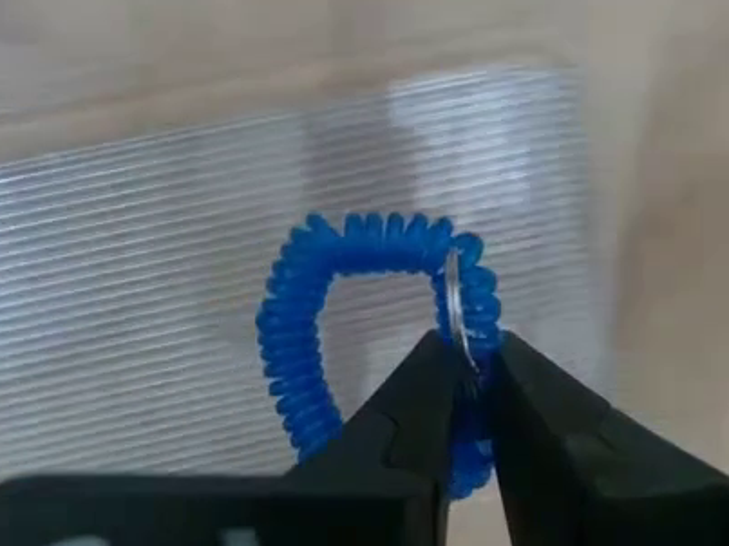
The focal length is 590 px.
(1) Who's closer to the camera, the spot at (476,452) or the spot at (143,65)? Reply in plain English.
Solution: The spot at (476,452).
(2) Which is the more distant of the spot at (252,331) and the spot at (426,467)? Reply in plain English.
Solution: The spot at (252,331) is further away.
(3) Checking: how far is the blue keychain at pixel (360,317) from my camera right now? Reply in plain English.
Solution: Maybe 16.3cm.
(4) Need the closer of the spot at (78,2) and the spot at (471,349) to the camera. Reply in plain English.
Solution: The spot at (471,349) is nearer the lens.
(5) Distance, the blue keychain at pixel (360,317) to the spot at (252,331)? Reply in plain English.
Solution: approx 3.0cm
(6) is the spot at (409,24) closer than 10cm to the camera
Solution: No
